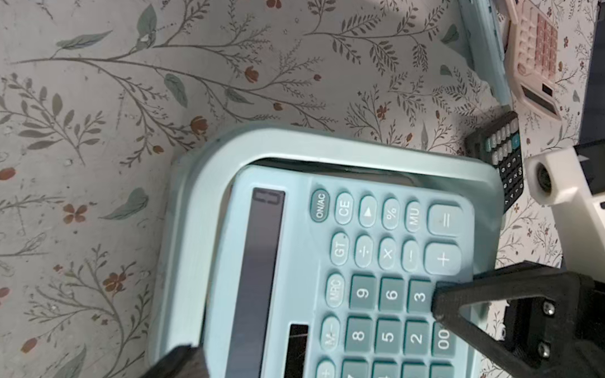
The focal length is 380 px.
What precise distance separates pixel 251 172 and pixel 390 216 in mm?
79

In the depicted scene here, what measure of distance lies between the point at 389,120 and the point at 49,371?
0.31 m

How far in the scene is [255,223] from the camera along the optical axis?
187 millimetres

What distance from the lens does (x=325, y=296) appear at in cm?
20.5

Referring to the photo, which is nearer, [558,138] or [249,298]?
[249,298]

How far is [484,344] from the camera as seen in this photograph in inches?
7.77

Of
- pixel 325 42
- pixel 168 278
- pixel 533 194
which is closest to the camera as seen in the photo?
pixel 168 278

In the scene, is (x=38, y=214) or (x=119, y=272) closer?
(x=38, y=214)

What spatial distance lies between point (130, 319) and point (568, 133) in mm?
650

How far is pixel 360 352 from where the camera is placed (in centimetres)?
21.0

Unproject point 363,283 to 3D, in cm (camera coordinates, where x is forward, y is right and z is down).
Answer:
(20.7, 3.5, 4.8)

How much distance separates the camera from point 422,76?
0.38m

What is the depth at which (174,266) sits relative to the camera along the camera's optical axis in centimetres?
15.2

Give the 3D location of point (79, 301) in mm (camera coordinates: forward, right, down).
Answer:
(277, -135, 64)

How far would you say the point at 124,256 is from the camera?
0.28 metres

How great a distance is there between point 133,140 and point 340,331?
0.576 feet

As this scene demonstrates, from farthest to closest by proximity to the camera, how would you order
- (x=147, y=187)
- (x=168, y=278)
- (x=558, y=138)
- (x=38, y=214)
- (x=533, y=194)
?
1. (x=558, y=138)
2. (x=147, y=187)
3. (x=38, y=214)
4. (x=533, y=194)
5. (x=168, y=278)

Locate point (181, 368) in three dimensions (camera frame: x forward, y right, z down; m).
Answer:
(0.097, -0.026, 0.038)

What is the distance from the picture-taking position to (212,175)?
0.15 meters

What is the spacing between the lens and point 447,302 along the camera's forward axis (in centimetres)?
20.2

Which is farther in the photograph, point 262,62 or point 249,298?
point 262,62

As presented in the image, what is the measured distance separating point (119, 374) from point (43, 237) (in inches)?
4.02

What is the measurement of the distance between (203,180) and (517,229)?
52.4cm
